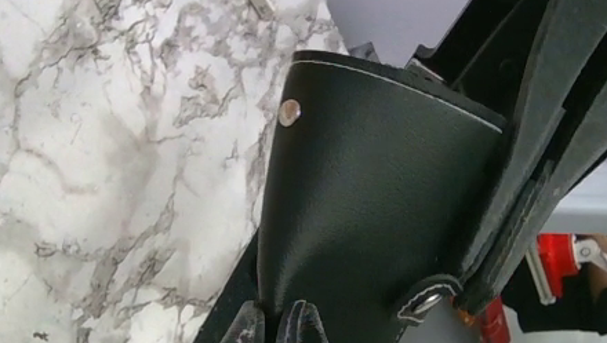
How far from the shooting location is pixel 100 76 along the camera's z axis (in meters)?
0.393

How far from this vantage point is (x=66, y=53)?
1.228ft

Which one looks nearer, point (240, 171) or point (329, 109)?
point (329, 109)

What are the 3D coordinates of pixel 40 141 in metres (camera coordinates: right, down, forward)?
(-0.149, -0.016, 0.343)

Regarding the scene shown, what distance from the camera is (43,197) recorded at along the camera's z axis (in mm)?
337

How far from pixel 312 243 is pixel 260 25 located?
46.3cm

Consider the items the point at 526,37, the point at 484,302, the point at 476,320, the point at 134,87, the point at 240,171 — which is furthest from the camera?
the point at 476,320

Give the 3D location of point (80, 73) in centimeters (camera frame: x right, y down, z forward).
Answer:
(-13.8, -6.0, 38.0)

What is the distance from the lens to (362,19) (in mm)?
760

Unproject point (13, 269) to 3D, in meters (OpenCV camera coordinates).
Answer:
(-0.153, 0.052, 0.310)

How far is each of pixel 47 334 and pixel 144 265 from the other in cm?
8.3

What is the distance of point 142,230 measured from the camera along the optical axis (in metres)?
0.395

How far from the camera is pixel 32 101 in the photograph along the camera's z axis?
0.345 meters

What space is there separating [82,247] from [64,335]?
0.053 m

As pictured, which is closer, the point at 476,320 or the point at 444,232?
the point at 444,232

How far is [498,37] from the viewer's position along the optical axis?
197 mm

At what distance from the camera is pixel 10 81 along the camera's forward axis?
0.337m

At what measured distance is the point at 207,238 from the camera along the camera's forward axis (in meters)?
0.447

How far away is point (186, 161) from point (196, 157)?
13 mm

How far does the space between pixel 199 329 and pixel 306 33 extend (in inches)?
14.19

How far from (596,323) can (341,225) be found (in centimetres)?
162.7

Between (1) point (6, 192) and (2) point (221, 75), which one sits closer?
(1) point (6, 192)

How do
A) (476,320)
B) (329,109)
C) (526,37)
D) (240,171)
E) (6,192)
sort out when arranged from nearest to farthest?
(329,109) → (526,37) → (6,192) → (240,171) → (476,320)
